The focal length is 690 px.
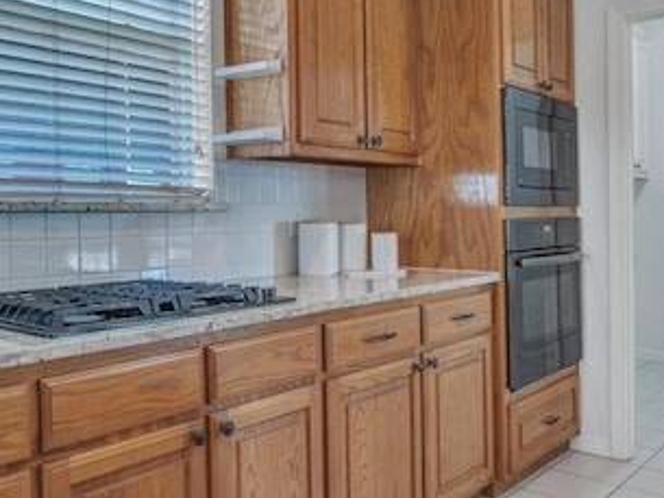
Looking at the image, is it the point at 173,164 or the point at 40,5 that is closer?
the point at 40,5

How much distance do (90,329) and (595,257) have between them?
2.61 m

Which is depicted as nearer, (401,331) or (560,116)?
(401,331)

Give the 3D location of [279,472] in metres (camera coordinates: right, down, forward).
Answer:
(-0.14, 0.60, 1.86)

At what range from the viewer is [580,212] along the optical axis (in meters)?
3.40

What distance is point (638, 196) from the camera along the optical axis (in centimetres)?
528

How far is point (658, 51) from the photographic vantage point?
5.18 meters

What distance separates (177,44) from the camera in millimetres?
2376

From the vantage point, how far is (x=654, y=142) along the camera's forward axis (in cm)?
524

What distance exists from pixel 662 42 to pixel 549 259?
2956 mm

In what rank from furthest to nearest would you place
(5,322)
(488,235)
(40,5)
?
1. (488,235)
2. (40,5)
3. (5,322)

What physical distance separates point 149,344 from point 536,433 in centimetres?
208

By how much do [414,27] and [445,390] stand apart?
59.4 inches

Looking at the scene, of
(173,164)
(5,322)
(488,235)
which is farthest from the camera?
(488,235)

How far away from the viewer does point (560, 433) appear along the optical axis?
3255 millimetres

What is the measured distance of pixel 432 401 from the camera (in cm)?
245

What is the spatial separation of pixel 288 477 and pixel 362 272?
1.09 metres

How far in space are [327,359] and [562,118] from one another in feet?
6.06

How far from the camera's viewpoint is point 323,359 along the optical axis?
200cm

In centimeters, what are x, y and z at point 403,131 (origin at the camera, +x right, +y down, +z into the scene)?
(29, -49, 290)

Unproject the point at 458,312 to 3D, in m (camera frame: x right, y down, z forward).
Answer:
(0.46, 0.23, 2.59)

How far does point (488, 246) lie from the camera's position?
2.82 m
